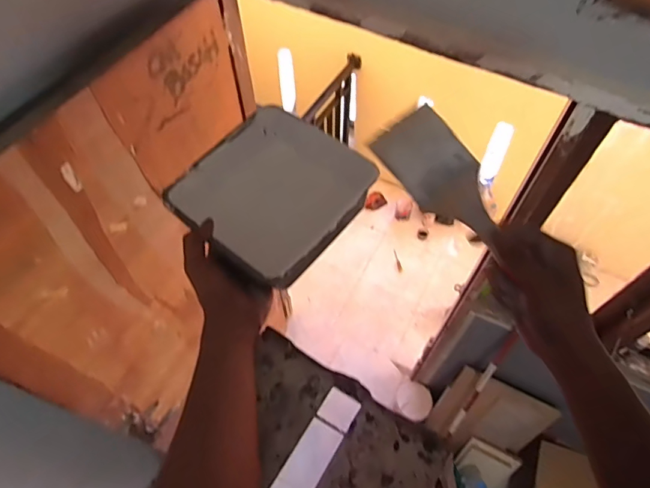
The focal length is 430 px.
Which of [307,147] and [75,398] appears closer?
[307,147]

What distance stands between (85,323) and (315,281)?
1707 millimetres

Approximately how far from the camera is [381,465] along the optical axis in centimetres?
45.3

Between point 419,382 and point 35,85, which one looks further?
point 419,382

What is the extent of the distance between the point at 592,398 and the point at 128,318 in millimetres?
1039

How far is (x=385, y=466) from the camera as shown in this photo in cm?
45.2

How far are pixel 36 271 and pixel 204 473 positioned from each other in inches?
23.19

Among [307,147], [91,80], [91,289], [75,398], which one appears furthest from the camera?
[75,398]

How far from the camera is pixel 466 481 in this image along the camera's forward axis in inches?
78.54

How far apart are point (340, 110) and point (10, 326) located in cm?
212.0

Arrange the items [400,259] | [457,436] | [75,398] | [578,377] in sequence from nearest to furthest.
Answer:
[578,377], [75,398], [457,436], [400,259]

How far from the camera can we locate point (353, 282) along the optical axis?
105.71 inches

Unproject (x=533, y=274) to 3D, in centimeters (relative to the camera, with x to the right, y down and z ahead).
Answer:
(18.7, 2.7, 37.5)

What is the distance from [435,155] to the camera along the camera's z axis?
40.6 cm

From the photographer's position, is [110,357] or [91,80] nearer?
[91,80]

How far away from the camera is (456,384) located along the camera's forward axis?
172.4cm

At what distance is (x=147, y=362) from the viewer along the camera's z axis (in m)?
1.262

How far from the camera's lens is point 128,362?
1197 millimetres

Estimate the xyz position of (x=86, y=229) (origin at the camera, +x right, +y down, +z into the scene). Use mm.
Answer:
(-454, -27, 871)

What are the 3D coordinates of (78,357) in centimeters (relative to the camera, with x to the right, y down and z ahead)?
(-54.1, 25.1, 100.7)

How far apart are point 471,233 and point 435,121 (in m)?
0.113

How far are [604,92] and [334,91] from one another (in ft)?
6.303

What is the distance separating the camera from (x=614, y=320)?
112.9cm
